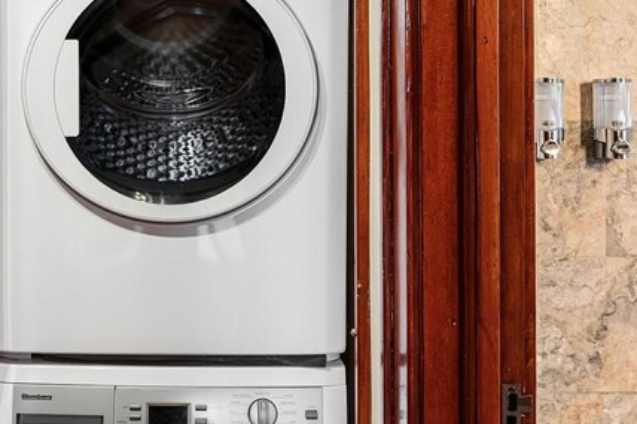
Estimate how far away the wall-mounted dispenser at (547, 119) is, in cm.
200.6
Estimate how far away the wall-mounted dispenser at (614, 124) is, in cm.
207.6
